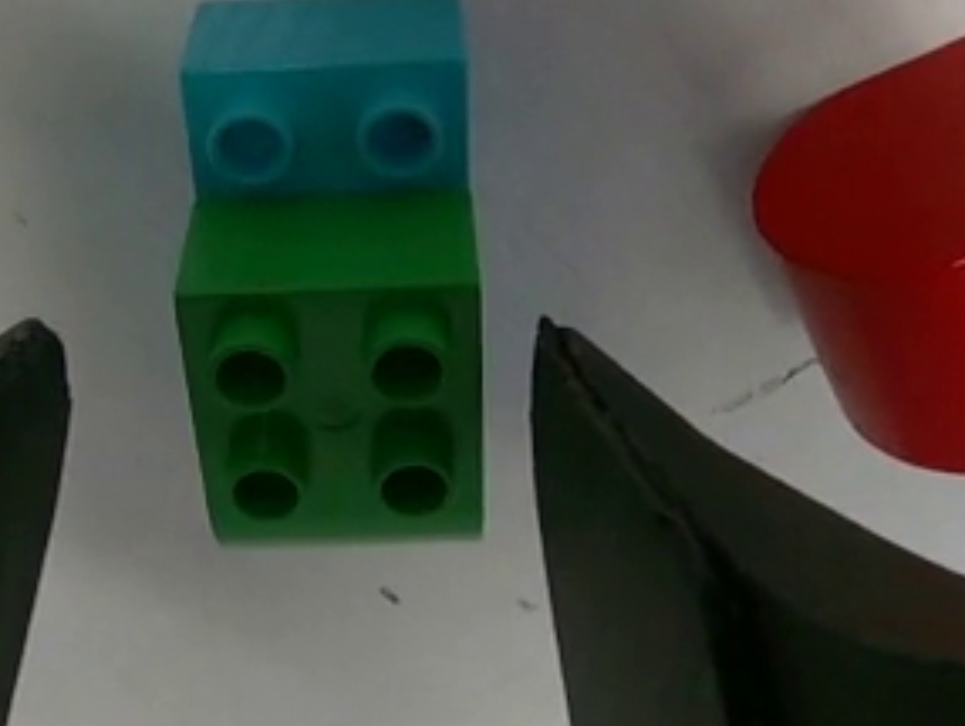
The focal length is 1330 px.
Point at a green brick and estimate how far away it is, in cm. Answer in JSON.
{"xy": [325, 308], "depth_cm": 13.4}
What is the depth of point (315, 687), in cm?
22.4
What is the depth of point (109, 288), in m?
0.181
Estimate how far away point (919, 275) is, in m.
0.135
